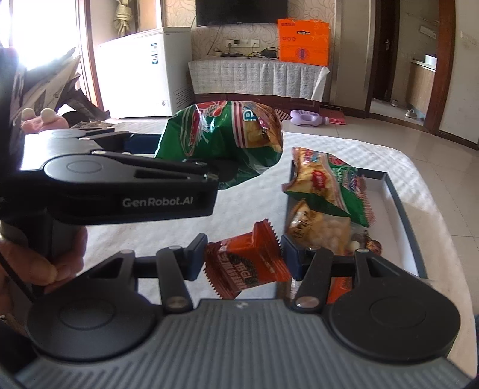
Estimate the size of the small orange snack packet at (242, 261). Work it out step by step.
True size ≈ 4.5 cm
Opposite edges: (206, 275), (280, 248)
Size in pixels = √((280 - 206)² + (275 - 248)²) = 79 px
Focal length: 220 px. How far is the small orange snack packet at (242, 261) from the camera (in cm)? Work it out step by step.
Distance from the camera = focal length × true size / size in pixels = 220 × 4.5 / 79 = 12.5 cm
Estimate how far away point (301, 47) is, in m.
1.526
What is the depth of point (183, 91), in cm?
207.2
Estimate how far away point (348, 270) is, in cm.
8.2
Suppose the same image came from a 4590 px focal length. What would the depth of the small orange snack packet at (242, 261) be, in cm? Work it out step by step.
Distance from the camera = focal length × true size / size in pixels = 4590 × 4.5 / 79 = 261.5 cm
